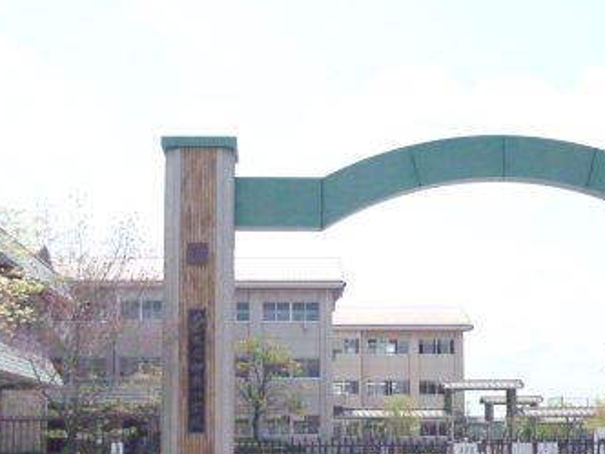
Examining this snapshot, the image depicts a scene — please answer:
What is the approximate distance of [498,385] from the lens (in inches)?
1966

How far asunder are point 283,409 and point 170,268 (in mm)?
36725

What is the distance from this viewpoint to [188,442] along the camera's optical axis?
17862 mm

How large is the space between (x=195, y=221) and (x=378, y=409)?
51350 mm

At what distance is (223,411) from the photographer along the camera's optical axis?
59.1 feet

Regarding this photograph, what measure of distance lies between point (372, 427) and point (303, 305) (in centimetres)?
824

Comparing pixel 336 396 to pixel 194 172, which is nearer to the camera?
pixel 194 172

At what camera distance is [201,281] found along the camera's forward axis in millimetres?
18409

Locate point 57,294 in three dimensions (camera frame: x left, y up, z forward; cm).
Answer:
(413, -114, 1905)

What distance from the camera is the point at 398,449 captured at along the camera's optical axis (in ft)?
69.4

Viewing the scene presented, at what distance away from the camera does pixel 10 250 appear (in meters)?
19.5

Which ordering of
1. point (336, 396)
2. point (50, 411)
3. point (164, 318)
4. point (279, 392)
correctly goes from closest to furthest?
point (164, 318)
point (50, 411)
point (279, 392)
point (336, 396)

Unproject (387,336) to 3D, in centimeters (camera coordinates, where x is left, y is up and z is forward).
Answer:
(-527, -680, 6976)

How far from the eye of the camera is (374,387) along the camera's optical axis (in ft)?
228

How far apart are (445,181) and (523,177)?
53.9 inches

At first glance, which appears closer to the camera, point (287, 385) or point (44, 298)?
point (44, 298)

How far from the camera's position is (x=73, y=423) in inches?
745

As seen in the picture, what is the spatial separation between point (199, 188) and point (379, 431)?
141 ft

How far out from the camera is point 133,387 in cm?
2035

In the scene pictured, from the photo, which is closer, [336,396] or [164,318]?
[164,318]

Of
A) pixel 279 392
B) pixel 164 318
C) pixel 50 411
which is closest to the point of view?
pixel 164 318

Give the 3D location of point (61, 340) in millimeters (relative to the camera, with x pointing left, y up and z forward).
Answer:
(4081, -1913, 19094)

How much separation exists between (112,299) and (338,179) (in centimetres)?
443
